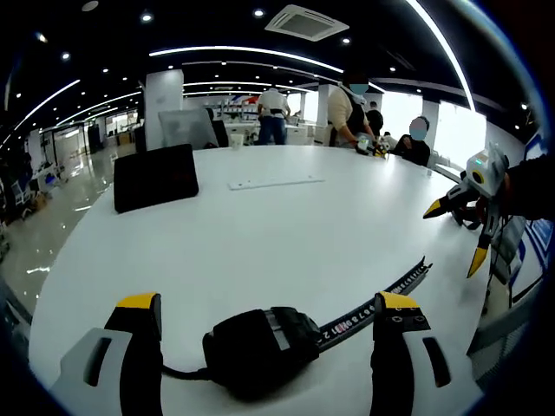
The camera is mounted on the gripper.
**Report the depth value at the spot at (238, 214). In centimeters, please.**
~35.5 centimeters

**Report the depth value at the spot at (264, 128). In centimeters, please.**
~251.1 centimeters

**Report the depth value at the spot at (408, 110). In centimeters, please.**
~345.4 centimeters

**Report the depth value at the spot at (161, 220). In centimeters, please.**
~31.7 centimeters

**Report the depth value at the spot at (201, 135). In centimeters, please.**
~109.0 centimeters

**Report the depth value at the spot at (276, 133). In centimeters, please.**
~254.2 centimeters

